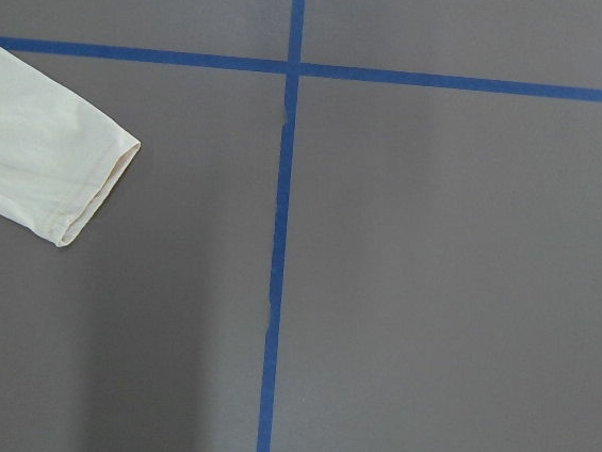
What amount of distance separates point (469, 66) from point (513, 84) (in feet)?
0.125

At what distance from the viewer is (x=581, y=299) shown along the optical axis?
38.8 cm

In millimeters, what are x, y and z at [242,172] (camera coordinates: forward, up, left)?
(381, 42, 45)

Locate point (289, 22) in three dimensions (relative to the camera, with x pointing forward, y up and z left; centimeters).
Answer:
(38.6, 16.1, 0.9)

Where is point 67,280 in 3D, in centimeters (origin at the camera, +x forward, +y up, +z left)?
(37.5, -4.1, 17.6)

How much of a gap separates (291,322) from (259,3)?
0.251 m

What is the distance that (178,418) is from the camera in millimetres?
374

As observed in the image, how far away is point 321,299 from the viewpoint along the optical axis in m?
0.381

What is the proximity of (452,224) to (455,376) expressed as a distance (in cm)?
11.8

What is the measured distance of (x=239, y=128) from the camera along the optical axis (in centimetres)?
38.2

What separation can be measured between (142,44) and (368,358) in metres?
0.300

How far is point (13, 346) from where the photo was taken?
371 millimetres

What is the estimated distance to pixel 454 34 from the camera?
39.1 centimetres

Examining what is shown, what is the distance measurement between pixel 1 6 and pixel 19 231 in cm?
17.5

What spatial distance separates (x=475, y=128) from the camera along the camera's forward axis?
0.389 m

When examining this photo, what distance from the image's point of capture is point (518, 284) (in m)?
0.387

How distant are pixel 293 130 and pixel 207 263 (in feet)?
0.403

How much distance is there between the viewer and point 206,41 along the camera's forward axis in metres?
0.383
